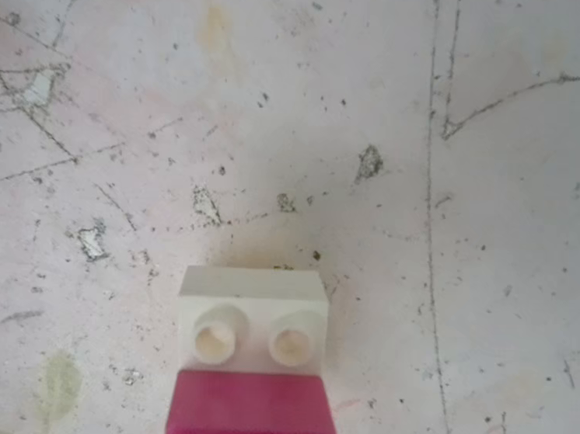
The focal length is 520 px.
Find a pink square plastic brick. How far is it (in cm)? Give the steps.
Pixel: (232, 412)
Edges: (169, 412), (331, 416)
Apparent span = sqrt((331 - 169)**2 + (416 - 412)**2) = 162 px
Real span ~ 3.1 cm
Distance from the camera = focal length * real span / apparent span = 520 * 3.1 / 162 = 10.0 cm
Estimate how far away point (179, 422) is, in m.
0.097
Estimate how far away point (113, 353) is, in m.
0.176
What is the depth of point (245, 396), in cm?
10.4
